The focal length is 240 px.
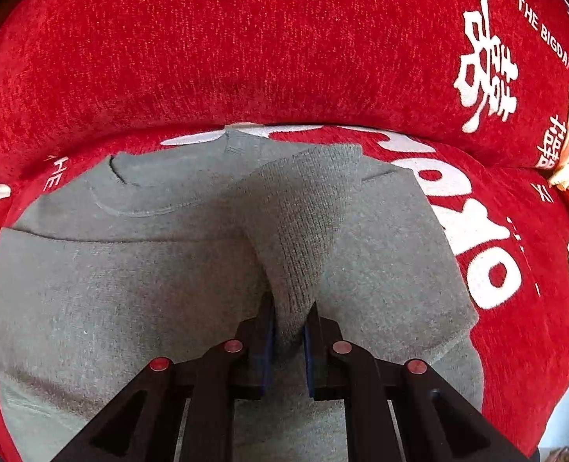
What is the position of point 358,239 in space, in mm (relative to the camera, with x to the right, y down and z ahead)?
(52, 6, 164)

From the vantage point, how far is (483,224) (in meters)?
0.208

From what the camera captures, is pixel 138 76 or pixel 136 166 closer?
pixel 138 76

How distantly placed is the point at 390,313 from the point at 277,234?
0.291 ft

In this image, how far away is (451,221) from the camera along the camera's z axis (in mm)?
200

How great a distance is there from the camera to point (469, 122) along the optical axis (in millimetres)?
224

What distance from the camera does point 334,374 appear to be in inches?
2.68

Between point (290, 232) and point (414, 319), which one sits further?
point (414, 319)

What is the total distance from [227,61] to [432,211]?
0.208 metres

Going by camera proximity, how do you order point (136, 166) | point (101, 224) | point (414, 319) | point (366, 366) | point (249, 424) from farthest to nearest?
point (136, 166), point (101, 224), point (414, 319), point (249, 424), point (366, 366)

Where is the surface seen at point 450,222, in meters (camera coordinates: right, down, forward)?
(0.164, -0.010, 0.199)

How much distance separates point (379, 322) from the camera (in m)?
0.131

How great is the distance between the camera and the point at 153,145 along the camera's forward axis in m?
0.220

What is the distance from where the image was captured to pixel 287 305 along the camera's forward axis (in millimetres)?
100

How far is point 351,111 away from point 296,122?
0.199 ft

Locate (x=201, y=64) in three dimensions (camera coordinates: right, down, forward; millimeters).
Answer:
(-67, -132, 150)

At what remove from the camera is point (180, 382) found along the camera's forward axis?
63 millimetres

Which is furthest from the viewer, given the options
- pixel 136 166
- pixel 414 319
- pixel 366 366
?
pixel 136 166

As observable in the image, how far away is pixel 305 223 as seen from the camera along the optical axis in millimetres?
108

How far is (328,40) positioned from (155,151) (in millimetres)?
190

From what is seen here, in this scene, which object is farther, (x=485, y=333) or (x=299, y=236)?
(x=485, y=333)

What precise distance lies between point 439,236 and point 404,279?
0.168 feet

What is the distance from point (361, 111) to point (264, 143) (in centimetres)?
11.1
